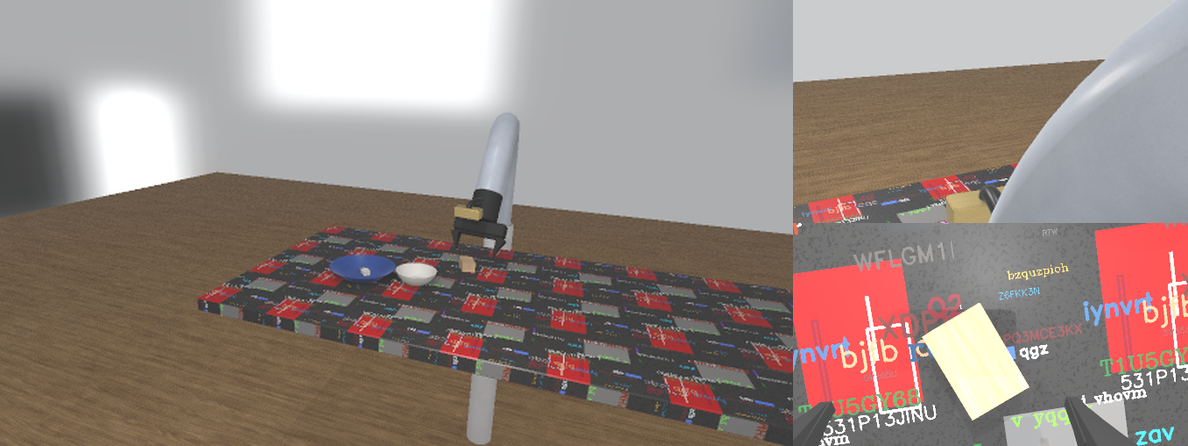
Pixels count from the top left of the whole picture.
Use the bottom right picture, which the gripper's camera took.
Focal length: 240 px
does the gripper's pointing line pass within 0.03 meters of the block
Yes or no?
yes
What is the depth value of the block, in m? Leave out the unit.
0.115
